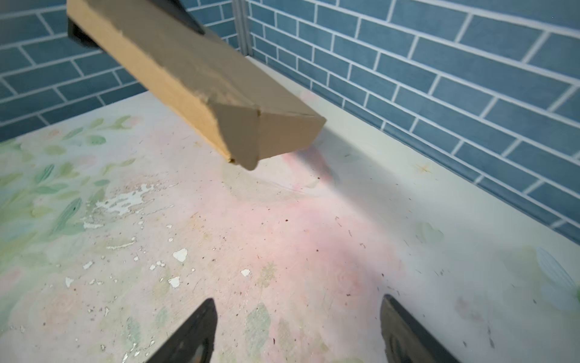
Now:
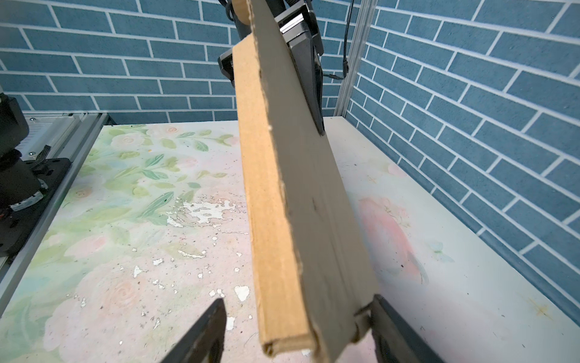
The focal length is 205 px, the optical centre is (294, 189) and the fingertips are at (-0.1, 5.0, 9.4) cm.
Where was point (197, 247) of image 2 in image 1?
[125, 236]
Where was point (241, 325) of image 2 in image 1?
[187, 278]
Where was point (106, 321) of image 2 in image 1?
[53, 331]
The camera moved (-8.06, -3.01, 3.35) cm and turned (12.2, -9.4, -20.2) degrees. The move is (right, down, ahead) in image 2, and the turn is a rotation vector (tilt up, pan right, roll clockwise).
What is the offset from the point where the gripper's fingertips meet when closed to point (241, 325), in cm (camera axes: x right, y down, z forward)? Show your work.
In image 1: (187, 278)
Lens distortion: small
With the camera's turn undone = (187, 278) rotated by (-12.2, 9.4, 20.2) degrees = (187, 285)
Parallax in x = 187 - 241 = -54 px
Pixels from centre = 187 - 294 = -107 px
Depth = (focal length * move right - pixels from centre * move ahead) / parallax = (205 * (-8.06) - (-107) * 3.35) / (-54) = (-1652.3 - (-358.45)) / (-54) = -1293.85 / (-54) = 24.0 cm
Right of the camera: about -6.2 cm
Down from the camera: about 14.9 cm
From the fingertips = (right, down, depth) - fingertips = (-6.2, 14.9, 24.0) - (-0.1, 5.0, 9.4) = (-6.1, 9.9, 14.6) cm
Between the fingers? no
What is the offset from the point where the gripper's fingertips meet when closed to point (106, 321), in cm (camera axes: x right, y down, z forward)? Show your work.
In image 1: (53, 331)
Lens distortion: small, but non-square pixels can throw off triangulation
Depth by eye: about 23.1 cm
Right of the camera: about -21.5 cm
Down from the camera: about 13.8 cm
From the fingertips = (right, down, depth) - fingertips = (-21.5, 13.8, 23.1) - (-0.1, 5.0, 9.4) = (-21.4, 8.8, 13.7) cm
Between the fingers? no
